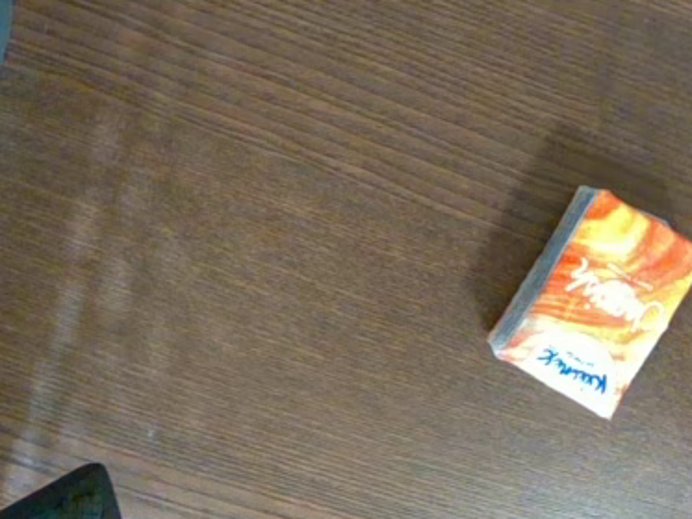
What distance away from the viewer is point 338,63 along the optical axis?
0.817 feet

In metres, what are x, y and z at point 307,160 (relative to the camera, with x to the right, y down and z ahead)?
(-0.015, -0.041, 0.253)

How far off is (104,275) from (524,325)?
6.91 inches

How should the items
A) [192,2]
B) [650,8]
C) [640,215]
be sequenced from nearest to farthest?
[640,215] < [650,8] < [192,2]

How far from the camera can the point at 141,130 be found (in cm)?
26.1

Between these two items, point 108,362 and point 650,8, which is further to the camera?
point 108,362

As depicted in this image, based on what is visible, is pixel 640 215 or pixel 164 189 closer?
pixel 640 215

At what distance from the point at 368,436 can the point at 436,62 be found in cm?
15.9

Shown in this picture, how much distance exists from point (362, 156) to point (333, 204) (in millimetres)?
23

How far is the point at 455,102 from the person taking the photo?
24.4 cm

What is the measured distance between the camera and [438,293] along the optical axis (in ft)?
0.820

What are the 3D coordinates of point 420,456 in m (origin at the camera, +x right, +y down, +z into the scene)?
(0.032, 0.085, 0.256)

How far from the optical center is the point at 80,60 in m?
0.263

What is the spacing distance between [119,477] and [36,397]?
0.164 ft

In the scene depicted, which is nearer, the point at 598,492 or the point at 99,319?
the point at 598,492

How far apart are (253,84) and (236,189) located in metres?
0.044

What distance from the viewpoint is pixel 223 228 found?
26.0 centimetres

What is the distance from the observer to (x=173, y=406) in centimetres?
26.8

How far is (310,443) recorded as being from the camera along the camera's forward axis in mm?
261

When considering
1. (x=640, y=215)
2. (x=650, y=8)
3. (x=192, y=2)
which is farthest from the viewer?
(x=192, y=2)

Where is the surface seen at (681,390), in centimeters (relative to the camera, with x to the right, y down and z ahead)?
(14.3, 5.6, 23.9)

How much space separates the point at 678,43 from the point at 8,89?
10.82 inches

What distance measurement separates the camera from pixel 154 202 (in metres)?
0.263
